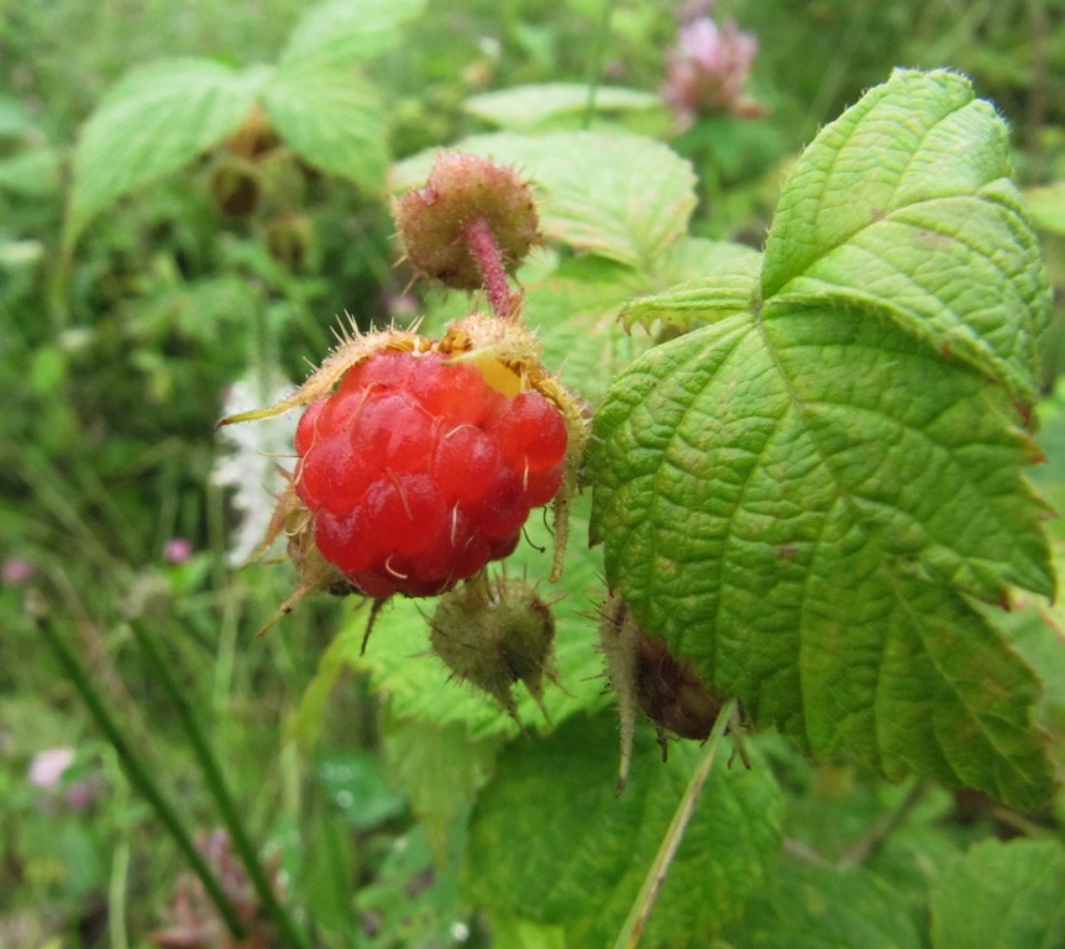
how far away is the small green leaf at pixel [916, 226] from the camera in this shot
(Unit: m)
Depth: 0.080 m.
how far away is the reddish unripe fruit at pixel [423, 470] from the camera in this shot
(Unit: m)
Depth: 0.078 m.
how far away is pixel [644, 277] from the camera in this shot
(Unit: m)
Depth: 0.118 m.
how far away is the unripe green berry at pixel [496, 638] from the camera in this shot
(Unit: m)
Depth: 0.089 m.
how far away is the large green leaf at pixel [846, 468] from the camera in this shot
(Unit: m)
Depth: 0.078 m.
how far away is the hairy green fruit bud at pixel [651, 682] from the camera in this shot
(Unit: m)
Depth: 0.088 m.
